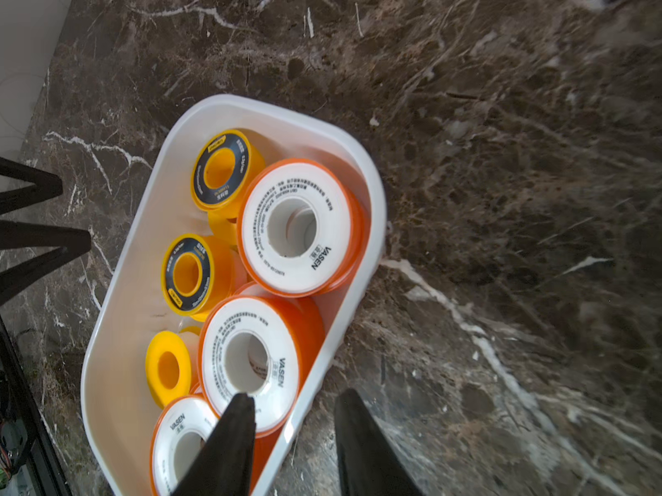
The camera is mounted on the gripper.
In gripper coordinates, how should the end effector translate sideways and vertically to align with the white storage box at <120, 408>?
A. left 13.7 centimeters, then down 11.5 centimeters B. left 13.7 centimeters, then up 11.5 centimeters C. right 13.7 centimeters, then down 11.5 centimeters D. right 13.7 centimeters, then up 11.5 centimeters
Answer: A.
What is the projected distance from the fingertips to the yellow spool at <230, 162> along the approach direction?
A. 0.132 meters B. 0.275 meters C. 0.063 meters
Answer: A.
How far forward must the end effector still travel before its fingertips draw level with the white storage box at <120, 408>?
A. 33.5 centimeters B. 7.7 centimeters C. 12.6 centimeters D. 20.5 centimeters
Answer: B.
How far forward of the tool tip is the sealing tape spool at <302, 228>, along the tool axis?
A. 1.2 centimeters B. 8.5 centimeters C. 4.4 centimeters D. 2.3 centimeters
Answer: B.
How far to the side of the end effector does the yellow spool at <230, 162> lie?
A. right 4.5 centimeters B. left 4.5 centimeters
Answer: B.
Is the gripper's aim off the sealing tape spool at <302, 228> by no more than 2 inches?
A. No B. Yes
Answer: B.
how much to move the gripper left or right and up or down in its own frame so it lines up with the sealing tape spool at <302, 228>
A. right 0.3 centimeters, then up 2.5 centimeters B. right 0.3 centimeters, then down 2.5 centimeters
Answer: A.
